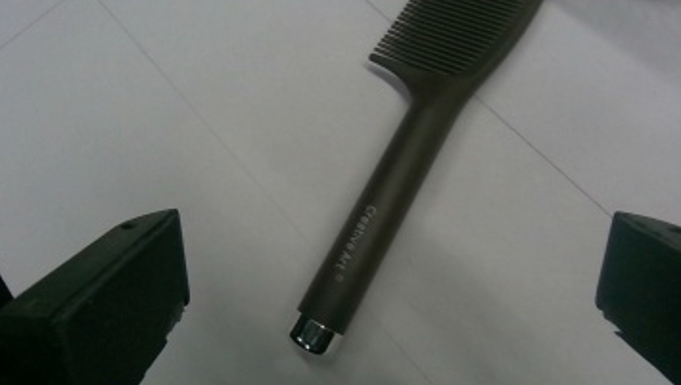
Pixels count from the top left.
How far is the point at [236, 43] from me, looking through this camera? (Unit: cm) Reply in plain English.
It's roughly 19.5 centimetres from the lens.
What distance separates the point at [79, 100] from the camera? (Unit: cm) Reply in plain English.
I'd say 19.8 centimetres.
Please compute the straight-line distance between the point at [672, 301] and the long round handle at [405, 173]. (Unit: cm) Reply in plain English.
roughly 9.2 centimetres
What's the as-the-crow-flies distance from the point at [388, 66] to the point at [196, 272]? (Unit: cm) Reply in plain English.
About 11.6 centimetres apart.
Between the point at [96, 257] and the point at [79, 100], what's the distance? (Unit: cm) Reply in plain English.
It's about 16.0 centimetres.
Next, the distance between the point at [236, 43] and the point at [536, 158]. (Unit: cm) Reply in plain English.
It comes to 14.1 centimetres.
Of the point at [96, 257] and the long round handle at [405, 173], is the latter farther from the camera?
yes
